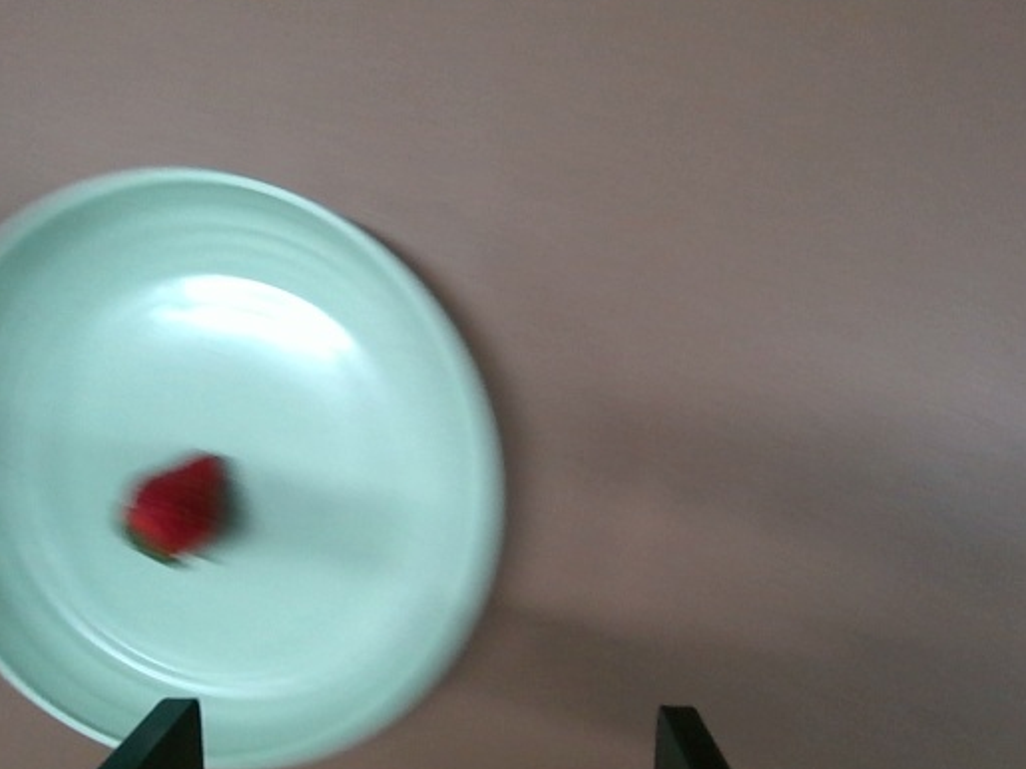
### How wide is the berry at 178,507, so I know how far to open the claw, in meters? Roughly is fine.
0.04 m

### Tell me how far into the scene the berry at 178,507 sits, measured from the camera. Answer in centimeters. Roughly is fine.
25 cm

